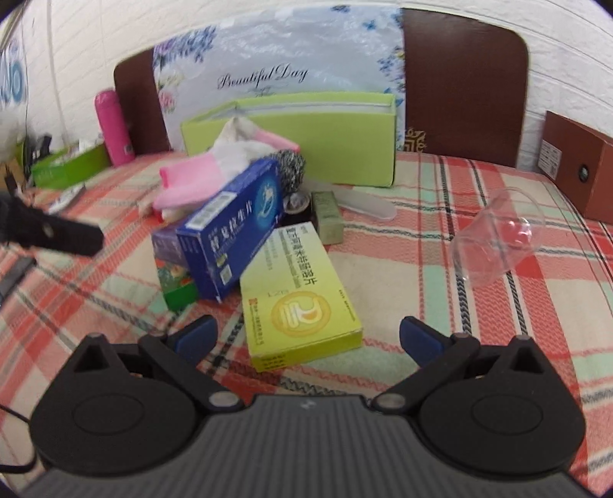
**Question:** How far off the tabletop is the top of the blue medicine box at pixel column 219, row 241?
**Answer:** 0.075 metres

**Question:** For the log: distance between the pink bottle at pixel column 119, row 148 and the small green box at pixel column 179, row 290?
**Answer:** 0.557 metres

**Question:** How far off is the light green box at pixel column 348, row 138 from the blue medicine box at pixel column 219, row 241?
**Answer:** 0.198 metres

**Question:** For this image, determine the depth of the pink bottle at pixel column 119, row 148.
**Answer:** 0.536 metres

